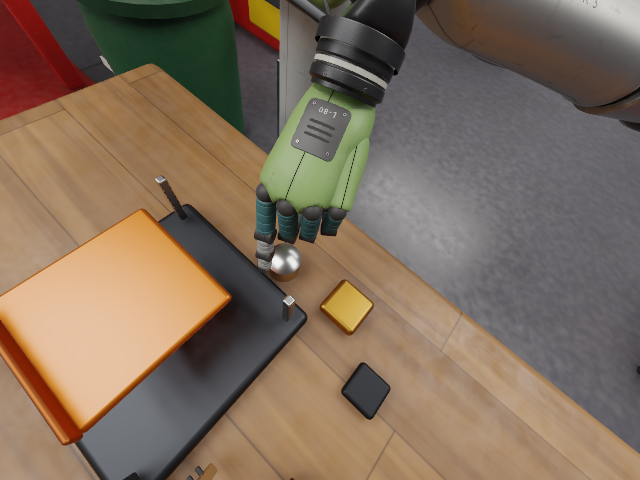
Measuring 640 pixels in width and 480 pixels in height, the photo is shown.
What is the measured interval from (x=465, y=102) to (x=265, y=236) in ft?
8.407

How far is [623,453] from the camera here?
37.9 cm

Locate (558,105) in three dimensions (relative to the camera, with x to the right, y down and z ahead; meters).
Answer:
(2.106, -1.188, 2.353)

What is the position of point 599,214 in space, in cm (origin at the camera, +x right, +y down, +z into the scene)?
(189.5, -17.3, 180.7)

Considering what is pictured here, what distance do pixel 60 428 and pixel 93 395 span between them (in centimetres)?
2.5

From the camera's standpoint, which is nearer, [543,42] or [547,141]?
[543,42]

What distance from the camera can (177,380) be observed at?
0.327 metres

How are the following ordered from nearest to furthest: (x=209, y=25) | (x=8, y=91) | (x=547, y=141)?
(x=209, y=25), (x=8, y=91), (x=547, y=141)

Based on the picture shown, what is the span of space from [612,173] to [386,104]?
5.893 feet

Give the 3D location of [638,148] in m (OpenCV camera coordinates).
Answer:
(2.657, -0.763, 2.223)

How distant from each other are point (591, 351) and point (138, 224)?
6.525ft

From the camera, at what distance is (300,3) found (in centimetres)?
18.8

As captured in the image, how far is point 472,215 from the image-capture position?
5.413ft

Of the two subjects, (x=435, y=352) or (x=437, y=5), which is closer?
(x=437, y=5)

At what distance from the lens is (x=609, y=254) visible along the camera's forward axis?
1.659 metres

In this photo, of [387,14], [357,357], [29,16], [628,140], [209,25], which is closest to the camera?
[387,14]

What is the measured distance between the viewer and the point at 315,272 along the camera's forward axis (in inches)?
17.25

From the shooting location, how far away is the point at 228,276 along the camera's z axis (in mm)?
393

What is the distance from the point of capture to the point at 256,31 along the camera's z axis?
6.905 ft

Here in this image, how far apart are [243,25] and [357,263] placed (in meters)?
2.551

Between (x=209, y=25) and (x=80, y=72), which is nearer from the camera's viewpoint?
(x=209, y=25)

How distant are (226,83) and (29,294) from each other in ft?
4.287

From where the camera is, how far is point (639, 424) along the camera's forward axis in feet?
4.017
